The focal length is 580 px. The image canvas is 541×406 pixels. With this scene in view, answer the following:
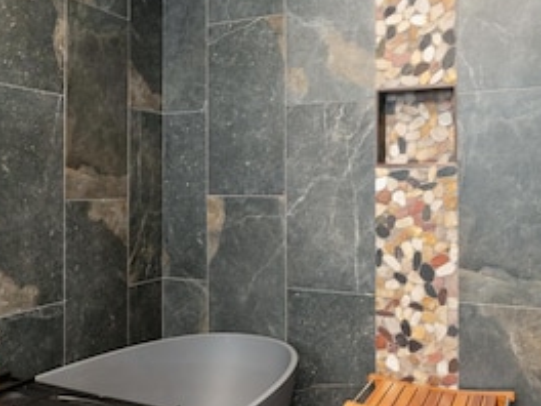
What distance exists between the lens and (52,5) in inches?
78.9

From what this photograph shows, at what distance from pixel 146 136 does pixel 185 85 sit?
285 mm

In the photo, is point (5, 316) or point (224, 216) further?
point (224, 216)

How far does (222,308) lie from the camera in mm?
2475

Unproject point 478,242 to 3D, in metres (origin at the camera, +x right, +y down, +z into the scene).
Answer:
(0.71, 0.13, 2.08)

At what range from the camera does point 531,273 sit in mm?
2018

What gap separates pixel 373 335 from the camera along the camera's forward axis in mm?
2234

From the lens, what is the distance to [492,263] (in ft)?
6.77

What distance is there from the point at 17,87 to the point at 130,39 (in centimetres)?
63

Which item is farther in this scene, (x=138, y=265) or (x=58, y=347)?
(x=138, y=265)

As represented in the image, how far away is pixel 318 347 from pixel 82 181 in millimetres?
1107

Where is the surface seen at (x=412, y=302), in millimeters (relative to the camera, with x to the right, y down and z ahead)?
(508, 355, 2174)

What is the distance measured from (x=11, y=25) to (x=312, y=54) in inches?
43.6

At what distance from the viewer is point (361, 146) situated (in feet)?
7.31

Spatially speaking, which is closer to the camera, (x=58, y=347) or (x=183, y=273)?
(x=58, y=347)

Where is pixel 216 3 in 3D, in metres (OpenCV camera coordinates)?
(-0.24, -0.86, 2.45)

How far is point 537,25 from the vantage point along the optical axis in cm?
198

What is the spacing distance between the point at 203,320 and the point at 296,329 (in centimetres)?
42

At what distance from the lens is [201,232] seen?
250 cm

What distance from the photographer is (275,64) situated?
7.71ft

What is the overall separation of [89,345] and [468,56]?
1.73m
